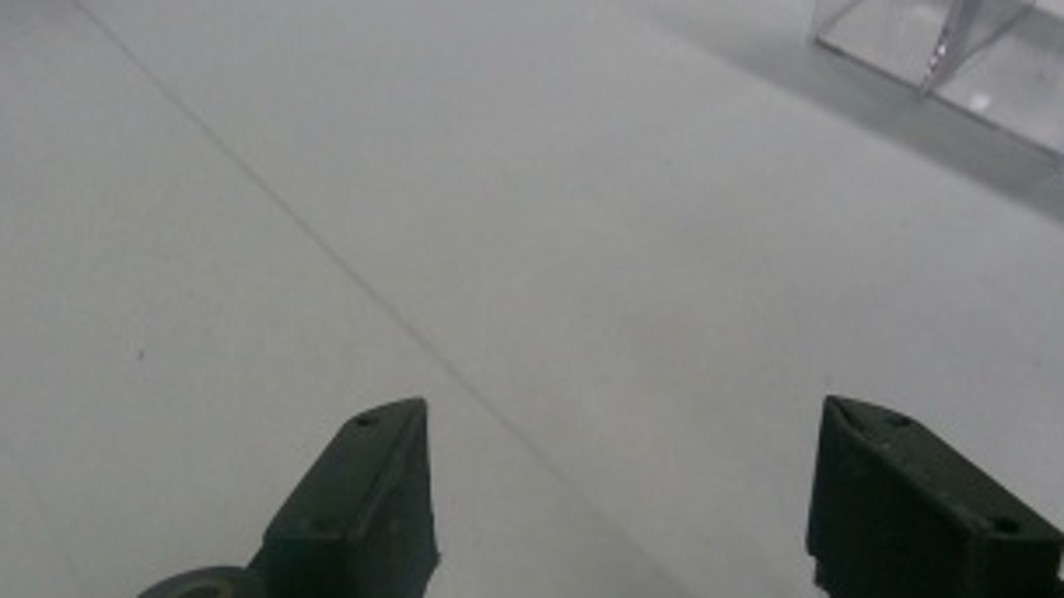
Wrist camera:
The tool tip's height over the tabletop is 2.0 in.
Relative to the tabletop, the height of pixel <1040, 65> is 0.0 in.
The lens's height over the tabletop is 5.9 in.
